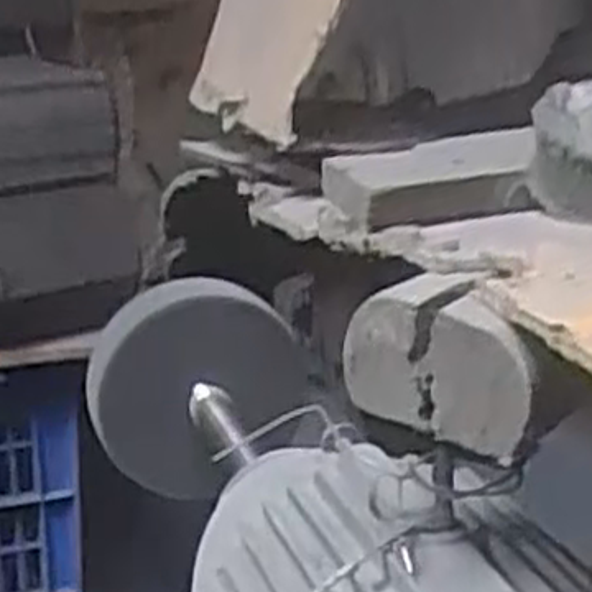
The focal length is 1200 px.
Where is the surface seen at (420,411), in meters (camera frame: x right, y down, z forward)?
(0.050, 0.047, 0.490)

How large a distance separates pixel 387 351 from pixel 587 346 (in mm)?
100

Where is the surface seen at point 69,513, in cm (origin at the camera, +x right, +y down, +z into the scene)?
(-28.1, 27.1, 146.3)

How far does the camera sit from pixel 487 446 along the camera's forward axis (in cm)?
46.4

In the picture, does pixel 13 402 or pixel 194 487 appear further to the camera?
pixel 13 402

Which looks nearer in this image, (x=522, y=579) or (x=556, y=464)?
(x=522, y=579)

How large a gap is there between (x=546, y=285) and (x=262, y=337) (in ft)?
1.602

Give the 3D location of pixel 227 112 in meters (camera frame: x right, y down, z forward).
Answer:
(-0.053, -0.140, 0.934)

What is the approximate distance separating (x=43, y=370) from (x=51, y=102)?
0.337 meters

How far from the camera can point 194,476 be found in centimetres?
94.4

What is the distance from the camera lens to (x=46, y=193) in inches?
57.19

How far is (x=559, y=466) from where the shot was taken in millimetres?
745

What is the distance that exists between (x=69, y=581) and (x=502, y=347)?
1136 mm

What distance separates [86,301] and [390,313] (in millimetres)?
923

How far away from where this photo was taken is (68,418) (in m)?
1.404

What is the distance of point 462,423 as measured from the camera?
47.3cm

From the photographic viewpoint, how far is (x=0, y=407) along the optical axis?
1.387 meters

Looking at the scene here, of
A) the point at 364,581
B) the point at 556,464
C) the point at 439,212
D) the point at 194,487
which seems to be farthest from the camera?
the point at 194,487

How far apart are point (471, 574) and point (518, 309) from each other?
0.128 metres

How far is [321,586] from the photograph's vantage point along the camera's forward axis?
1.718 ft

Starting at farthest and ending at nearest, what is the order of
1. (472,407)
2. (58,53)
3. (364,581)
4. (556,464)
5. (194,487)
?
1. (58,53)
2. (194,487)
3. (556,464)
4. (364,581)
5. (472,407)

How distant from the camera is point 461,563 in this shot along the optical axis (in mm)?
518

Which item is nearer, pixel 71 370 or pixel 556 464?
pixel 556 464
